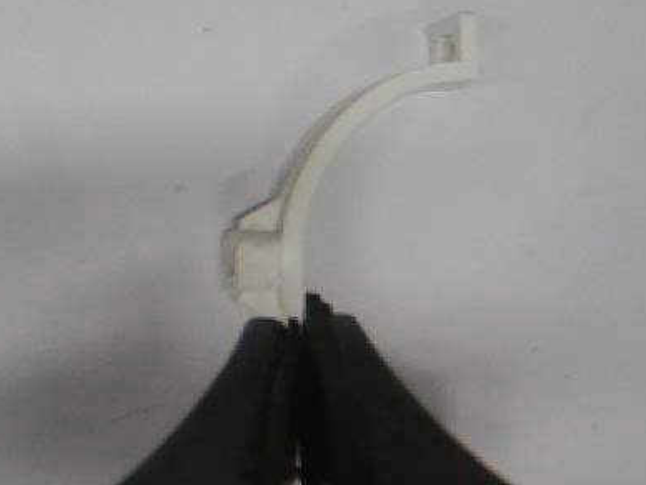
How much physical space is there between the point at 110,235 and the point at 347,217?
0.073 m

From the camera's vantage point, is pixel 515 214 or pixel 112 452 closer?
pixel 112 452

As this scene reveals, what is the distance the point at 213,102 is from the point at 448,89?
7.8 centimetres

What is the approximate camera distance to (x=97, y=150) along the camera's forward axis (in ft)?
0.756

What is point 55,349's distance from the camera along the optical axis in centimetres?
22.7

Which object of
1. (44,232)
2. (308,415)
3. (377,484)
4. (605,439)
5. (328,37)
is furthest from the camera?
(605,439)

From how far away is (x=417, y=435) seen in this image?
0.287 feet

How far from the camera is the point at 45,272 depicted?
22.6 centimetres

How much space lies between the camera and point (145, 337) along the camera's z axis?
23.6 centimetres

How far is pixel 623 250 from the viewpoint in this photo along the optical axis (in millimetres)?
281

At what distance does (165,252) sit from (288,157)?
4.7cm

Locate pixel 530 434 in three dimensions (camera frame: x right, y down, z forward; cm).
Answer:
(6.6, 6.1, 26.9)

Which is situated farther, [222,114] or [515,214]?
[515,214]

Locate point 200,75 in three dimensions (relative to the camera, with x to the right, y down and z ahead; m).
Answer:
(-0.037, -0.050, 0.241)

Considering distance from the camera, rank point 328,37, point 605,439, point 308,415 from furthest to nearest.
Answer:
point 605,439 > point 328,37 > point 308,415

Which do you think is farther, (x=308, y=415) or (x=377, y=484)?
(x=308, y=415)

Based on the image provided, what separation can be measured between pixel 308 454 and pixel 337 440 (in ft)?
0.091

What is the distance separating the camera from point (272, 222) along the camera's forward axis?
0.234 metres

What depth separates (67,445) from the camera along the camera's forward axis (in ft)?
0.749

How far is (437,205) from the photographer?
0.267 meters

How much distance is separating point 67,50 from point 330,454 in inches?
6.82

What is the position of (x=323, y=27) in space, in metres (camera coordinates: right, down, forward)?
(0.000, -0.068, 0.254)

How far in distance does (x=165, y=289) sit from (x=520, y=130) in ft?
0.414
